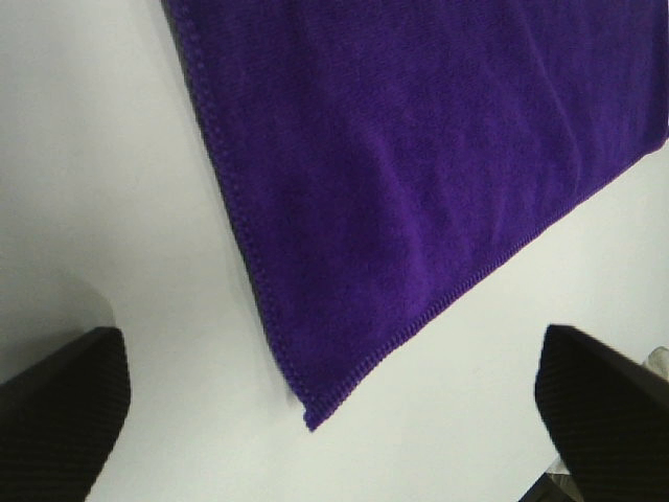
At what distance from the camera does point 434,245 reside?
0.642 feet

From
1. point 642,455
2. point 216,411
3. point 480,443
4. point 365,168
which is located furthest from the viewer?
point 480,443

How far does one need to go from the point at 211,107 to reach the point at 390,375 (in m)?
0.115

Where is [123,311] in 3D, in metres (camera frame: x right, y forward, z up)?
(-0.049, 0.123, -0.020)

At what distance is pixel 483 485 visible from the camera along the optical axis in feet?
0.787

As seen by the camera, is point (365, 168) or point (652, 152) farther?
point (652, 152)

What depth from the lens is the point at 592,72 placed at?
27.3 cm

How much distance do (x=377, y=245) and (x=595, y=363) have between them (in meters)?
0.085

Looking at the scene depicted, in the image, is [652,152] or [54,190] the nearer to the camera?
[54,190]

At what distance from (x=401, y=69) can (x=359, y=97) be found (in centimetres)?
2.2

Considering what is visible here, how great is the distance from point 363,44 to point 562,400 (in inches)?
4.46

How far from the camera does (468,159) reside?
0.204 m

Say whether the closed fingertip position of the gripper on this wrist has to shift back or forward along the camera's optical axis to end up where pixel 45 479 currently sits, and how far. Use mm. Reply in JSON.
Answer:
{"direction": "back", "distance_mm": 32}

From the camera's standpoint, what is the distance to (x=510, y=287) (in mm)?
240

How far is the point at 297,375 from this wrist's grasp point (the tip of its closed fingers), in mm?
38

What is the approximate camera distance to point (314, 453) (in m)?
0.168

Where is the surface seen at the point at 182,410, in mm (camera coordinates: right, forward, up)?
(-39, 136, -48)

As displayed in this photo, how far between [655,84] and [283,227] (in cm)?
30.4

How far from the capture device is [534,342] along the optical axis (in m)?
0.260

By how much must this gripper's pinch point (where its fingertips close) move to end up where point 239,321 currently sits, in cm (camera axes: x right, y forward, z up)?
(-2.6, 2.4, 0.6)

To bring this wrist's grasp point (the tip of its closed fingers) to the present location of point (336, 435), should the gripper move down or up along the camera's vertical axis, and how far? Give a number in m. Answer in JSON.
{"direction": "down", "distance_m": 0.038}

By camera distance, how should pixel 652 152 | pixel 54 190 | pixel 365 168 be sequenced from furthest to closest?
pixel 652 152 → pixel 365 168 → pixel 54 190

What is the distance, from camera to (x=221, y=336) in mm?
141

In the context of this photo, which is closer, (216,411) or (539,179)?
(216,411)

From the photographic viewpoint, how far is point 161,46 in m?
0.122

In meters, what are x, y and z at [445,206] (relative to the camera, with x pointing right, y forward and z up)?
(0.043, 0.198, 0.008)

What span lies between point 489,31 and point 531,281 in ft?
0.390
